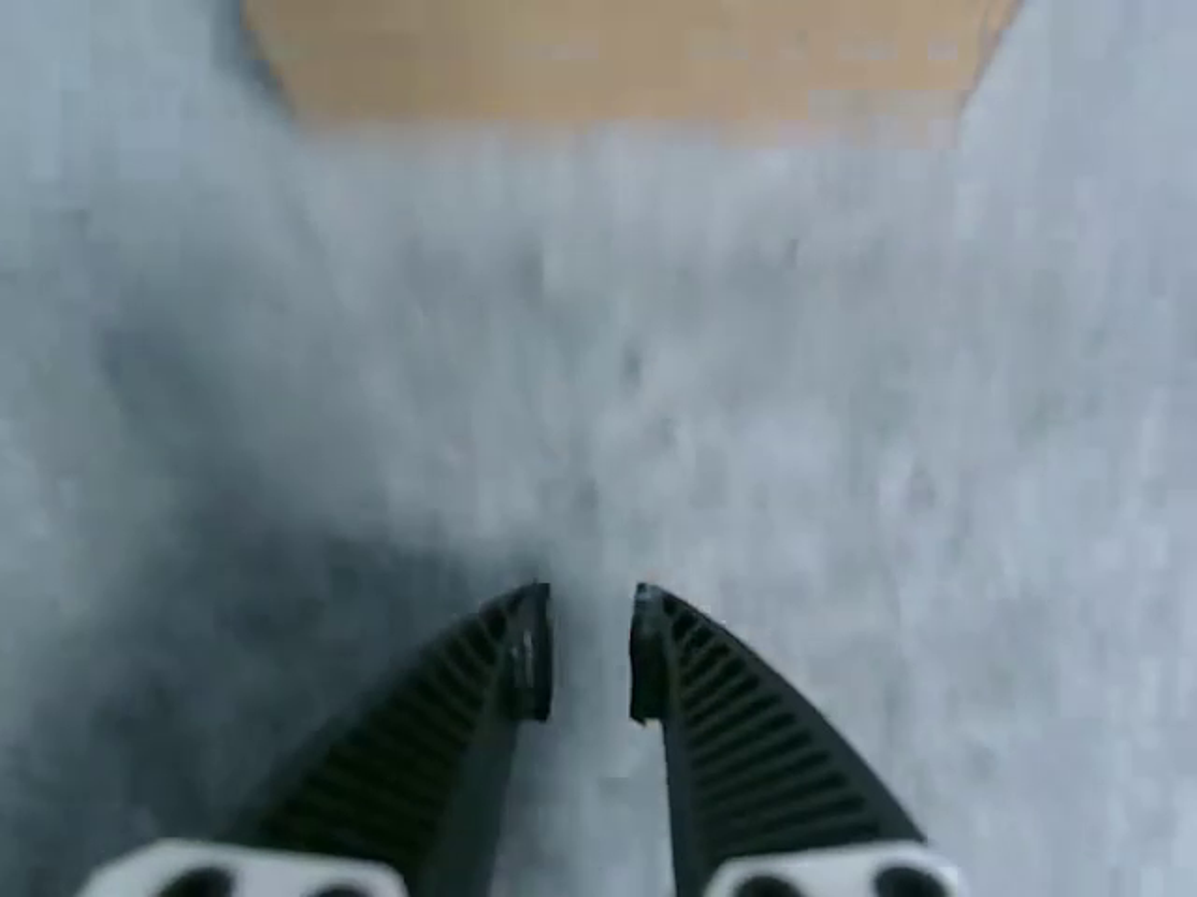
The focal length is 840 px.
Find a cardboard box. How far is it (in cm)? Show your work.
Location: (771, 64)
Edge pixels: (270, 63), (984, 63)
Apparent span = 984 − 270 = 714 px
True span ≈ 15.2 cm
Distance from the camera = focal length × true span / apparent span = 840 × 15.2 / 714 = 17.9 cm
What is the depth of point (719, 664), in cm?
11.0
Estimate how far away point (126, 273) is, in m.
0.186
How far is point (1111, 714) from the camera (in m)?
0.150
